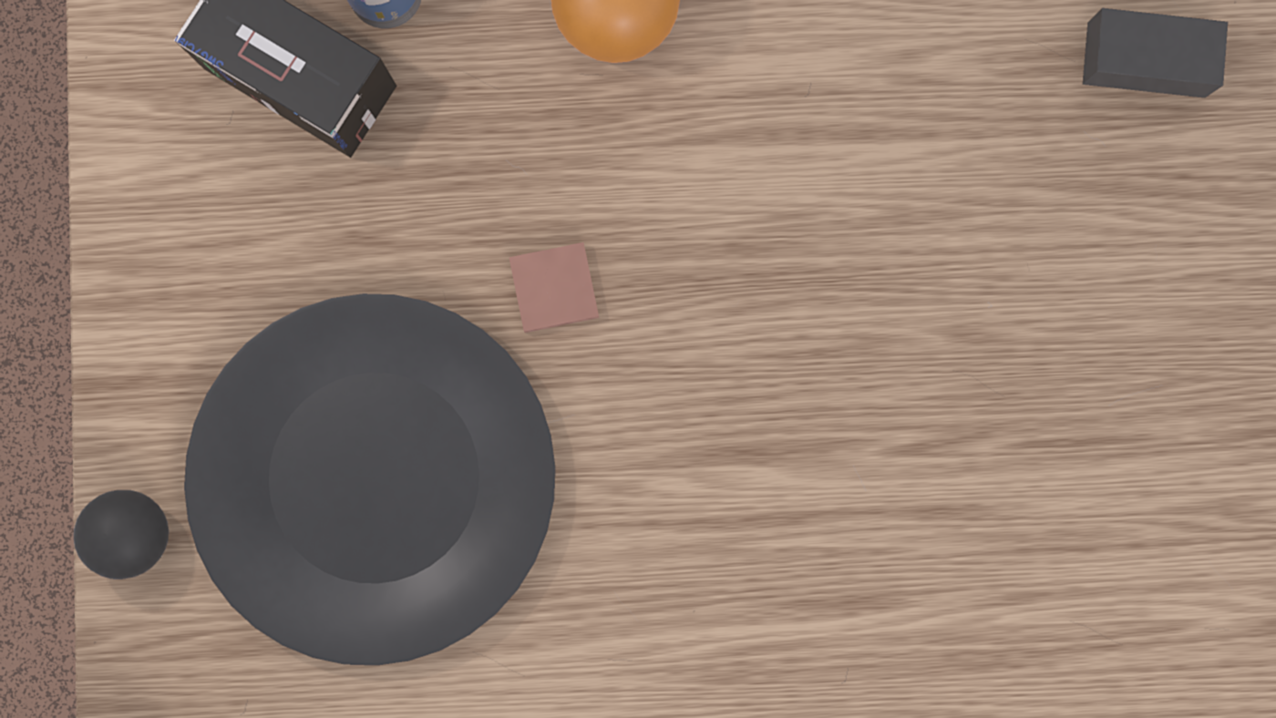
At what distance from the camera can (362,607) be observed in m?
0.887

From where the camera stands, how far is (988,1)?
93.5cm

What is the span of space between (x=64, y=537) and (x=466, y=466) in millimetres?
1142

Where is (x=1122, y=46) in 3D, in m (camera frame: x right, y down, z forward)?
(0.318, -0.205, 0.901)

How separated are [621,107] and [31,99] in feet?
4.161

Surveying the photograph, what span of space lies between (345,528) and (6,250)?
1198 millimetres

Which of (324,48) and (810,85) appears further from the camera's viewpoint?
(810,85)

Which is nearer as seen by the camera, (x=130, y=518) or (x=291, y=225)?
(x=130, y=518)

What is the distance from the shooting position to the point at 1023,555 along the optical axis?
2.955 ft

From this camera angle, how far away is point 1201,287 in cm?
91.7

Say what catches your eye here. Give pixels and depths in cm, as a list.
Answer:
- plate (369,479): 89.9 cm
- box (291,66): 86.4 cm

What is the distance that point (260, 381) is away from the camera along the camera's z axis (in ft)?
2.941

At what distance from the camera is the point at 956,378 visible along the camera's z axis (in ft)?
2.989

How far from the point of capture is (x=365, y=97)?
0.880 meters

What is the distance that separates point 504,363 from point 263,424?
0.163m

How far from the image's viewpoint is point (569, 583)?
2.946 ft

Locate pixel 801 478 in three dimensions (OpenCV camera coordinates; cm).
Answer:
(10.8, 7.9, 90.5)
